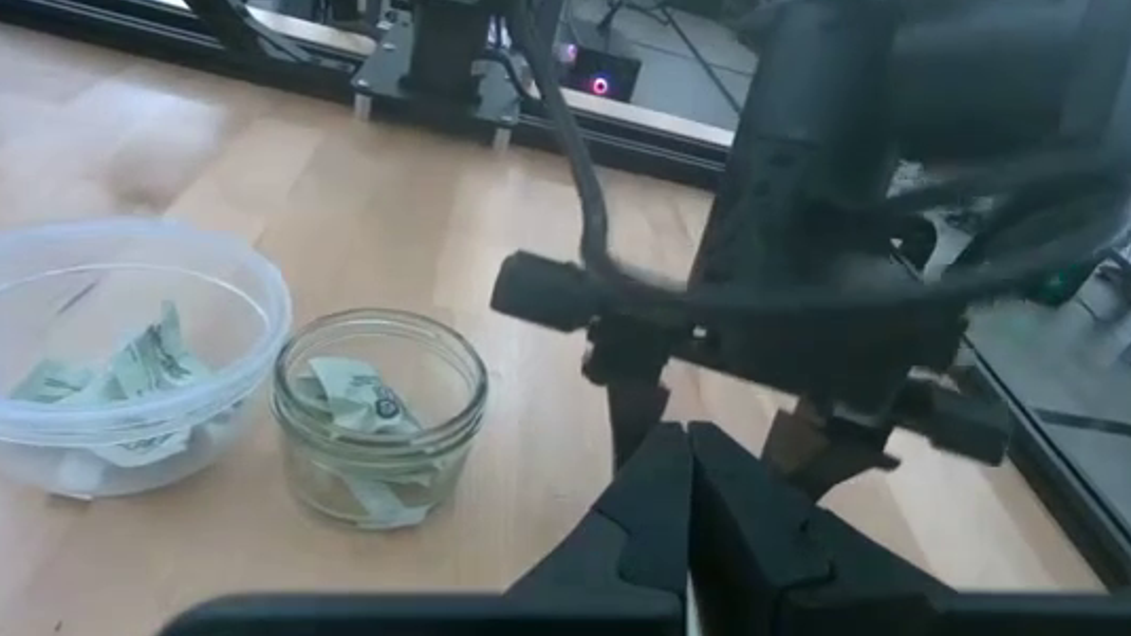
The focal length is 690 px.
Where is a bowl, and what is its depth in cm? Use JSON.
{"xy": [119, 315], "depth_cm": 25.6}
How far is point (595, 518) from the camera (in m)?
0.074
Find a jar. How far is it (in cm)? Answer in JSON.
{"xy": [373, 476], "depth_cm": 22.4}
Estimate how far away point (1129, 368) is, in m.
2.748
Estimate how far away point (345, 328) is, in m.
0.249
